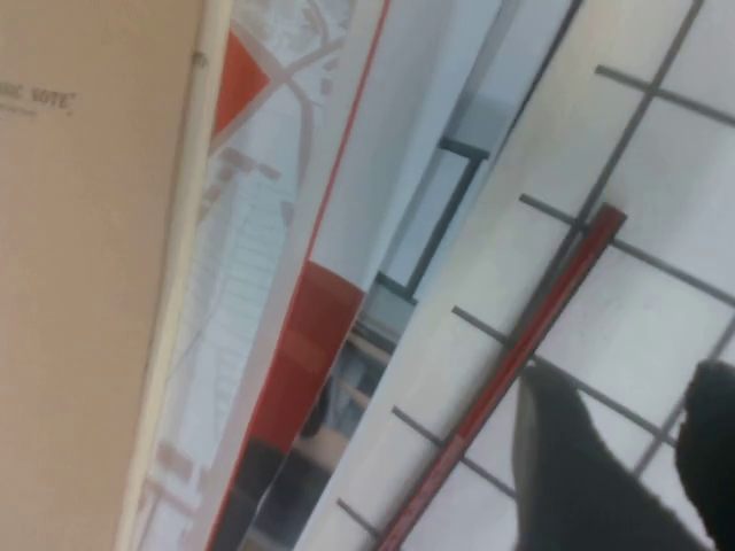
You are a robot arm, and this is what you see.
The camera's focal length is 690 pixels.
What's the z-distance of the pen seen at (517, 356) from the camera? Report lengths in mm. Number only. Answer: 207
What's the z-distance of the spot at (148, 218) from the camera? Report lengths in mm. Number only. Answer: 201
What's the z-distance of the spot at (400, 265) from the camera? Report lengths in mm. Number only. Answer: 187
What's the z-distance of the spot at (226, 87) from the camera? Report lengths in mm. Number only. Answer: 195
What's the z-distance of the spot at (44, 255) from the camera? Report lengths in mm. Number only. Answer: 220
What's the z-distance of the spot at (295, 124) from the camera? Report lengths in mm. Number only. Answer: 186
